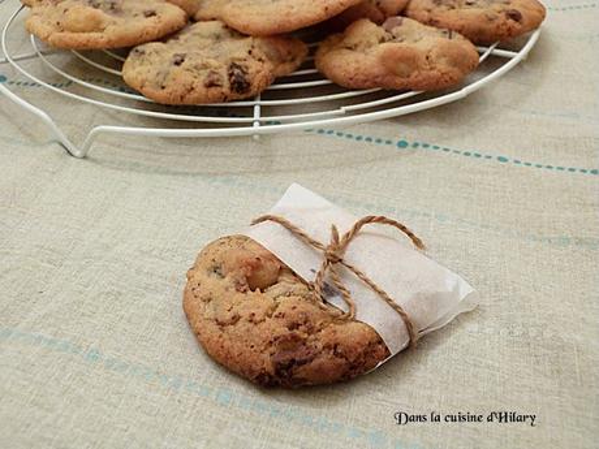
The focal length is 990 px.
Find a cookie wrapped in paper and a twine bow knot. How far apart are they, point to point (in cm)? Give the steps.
Cookie wrapped in paper: pixel (306, 297), depth ~ 37.0 cm
Twine bow knot: pixel (337, 259), depth ~ 37.6 cm
Gap across the image ~ 1.8 cm
Depth gap = 37.6 - 37.0 = 0.6 cm
Straight-line distance = sqrt(gap across the image**2 + depth gap**2) = sqrt(1.8**2 + 0.6**2) = 1.9 cm
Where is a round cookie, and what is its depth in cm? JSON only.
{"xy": [272, 319], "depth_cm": 36.2}
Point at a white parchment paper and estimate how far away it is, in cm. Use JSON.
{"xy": [375, 262], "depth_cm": 37.9}
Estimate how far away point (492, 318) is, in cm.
38.8
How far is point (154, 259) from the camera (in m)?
0.414
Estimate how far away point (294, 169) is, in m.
0.466
